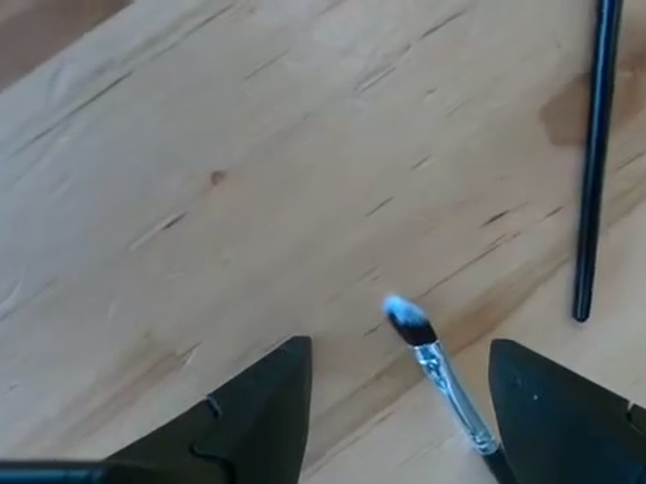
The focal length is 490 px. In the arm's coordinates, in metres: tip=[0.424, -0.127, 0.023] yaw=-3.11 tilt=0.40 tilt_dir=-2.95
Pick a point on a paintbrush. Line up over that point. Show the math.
Paintbrush: pixel (439, 374)
Going straight down, the gripper lands at: (385, 351)
Gap right in the image ≈ 0.015 m
Gap up in the image ≈ -0.008 m
Image right, in the arm's axes = (cos(yaw), sin(yaw)) = (cos(-3.11), sin(-3.11)) = (-1.000, -0.032)
Image up, in the arm's axes = (-sin(yaw), cos(yaw)) = (0.032, -1.000)
Move = gap right × image right + gap up × image up = 0.015 × (-1.000, -0.032) + (-0.008) × (0.032, -1.000) = (-0.015, 0.008) m
Target = tip + move = (0.424, -0.127) + (-0.015, 0.008) = (0.409, -0.119) m
Length of the move = √((-0.015)² + 0.008²) = 0.017 m
Lined up before moving (within 0.02 m)? 0.017 < 0.02, so yes
